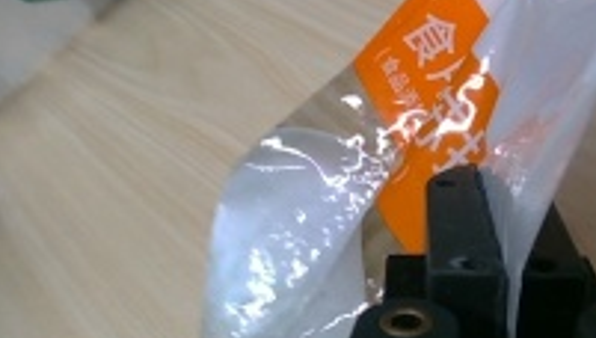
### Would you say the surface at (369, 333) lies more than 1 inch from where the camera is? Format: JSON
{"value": true}

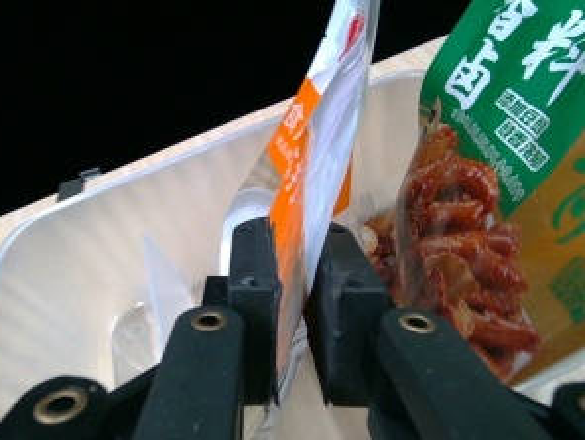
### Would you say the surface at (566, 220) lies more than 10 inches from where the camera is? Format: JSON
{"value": false}

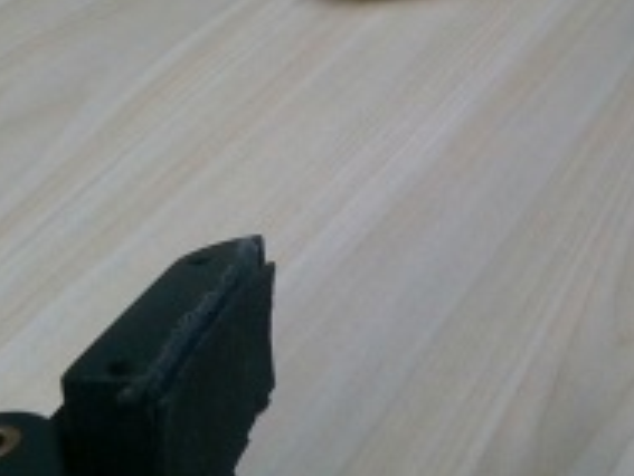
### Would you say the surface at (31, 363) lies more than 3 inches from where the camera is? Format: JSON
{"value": true}

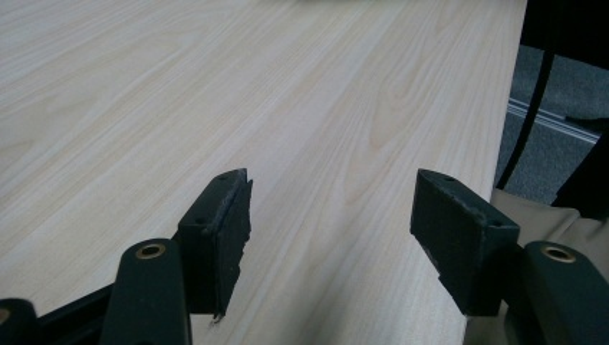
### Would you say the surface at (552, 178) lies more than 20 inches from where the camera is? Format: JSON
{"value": true}

